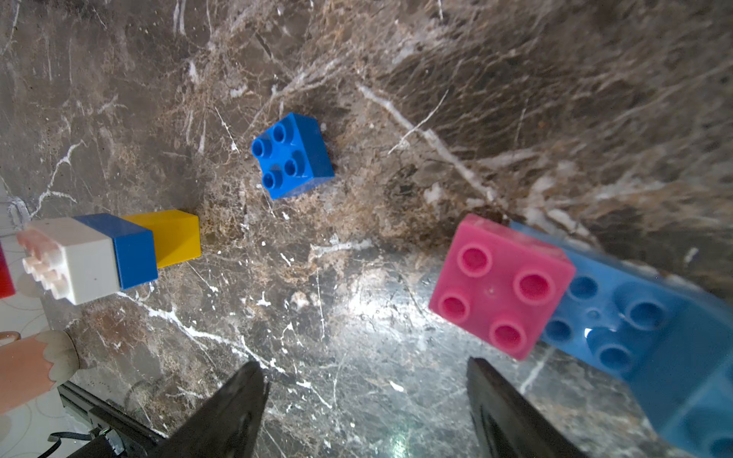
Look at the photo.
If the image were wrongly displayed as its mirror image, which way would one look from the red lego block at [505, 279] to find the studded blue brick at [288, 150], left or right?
Right.
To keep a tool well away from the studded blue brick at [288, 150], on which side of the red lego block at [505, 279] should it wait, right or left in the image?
Right.
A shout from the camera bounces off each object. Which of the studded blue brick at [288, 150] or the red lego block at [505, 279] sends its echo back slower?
The studded blue brick.
